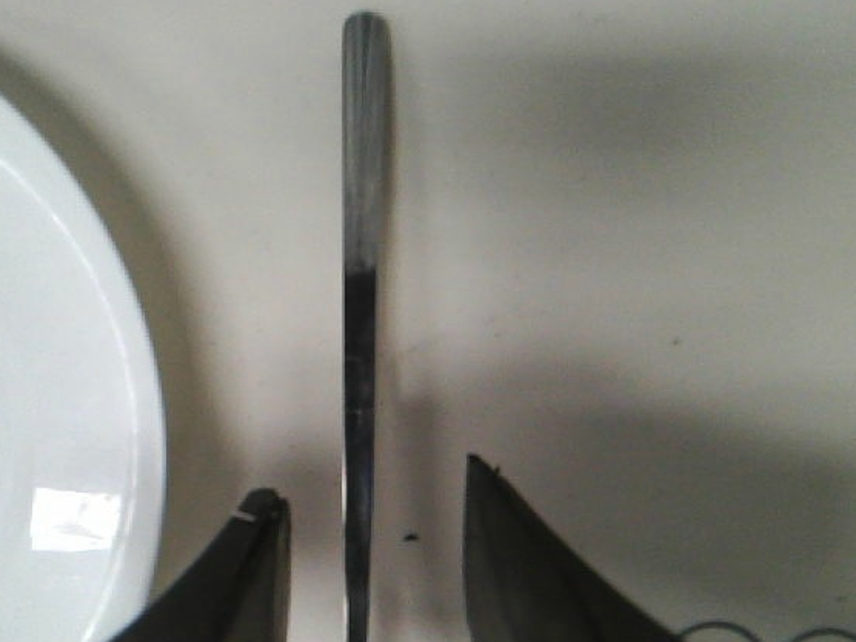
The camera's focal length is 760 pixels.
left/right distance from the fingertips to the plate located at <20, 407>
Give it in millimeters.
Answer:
From here, 76 mm left.
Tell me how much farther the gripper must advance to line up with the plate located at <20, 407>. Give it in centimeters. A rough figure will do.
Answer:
5 cm or so.
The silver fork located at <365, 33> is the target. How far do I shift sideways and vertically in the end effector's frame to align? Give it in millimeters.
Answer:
The gripper should go 4 mm left and 74 mm up.
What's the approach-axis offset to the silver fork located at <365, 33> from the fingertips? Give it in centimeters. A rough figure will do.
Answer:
Estimated 7 cm.
